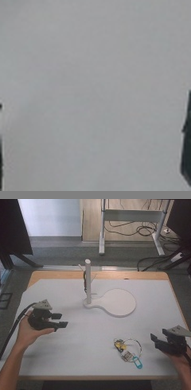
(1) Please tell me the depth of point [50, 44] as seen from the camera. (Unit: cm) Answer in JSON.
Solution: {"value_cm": 24.6}
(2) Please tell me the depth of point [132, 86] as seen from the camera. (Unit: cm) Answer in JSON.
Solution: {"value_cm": 24.2}
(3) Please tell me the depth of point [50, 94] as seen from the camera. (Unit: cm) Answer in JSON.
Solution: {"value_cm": 22.6}
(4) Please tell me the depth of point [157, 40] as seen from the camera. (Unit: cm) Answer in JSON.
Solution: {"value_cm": 26.8}
